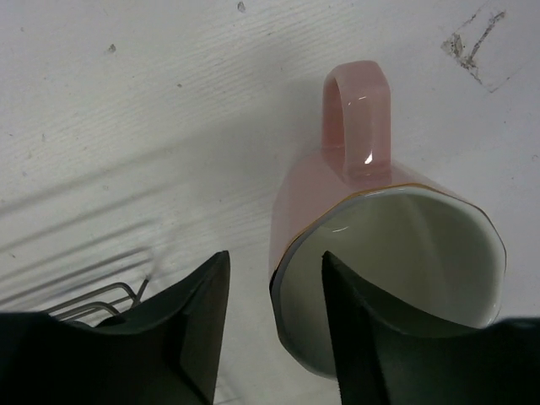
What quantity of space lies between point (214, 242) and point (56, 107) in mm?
123

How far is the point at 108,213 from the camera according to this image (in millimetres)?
215

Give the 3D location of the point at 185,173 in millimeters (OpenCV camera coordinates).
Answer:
(-57, -21, 206)

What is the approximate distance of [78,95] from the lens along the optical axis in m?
0.186

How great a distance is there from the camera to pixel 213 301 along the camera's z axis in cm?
10.9

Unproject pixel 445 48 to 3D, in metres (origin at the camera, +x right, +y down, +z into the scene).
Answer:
(0.092, -0.088, 0.180)

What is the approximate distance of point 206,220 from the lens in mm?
219

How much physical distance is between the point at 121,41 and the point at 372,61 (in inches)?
5.33

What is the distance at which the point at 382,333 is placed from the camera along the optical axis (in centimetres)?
6.0

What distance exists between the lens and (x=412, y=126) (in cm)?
19.7

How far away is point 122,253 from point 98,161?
0.065 meters

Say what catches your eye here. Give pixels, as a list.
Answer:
- pink cup (337,186)

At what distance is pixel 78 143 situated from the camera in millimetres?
197

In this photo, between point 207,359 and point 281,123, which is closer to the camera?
point 207,359

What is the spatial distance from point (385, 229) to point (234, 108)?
11.5 cm

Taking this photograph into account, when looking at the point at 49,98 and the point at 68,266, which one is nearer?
the point at 49,98

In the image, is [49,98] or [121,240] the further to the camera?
[121,240]

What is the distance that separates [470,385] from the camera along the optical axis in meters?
0.039
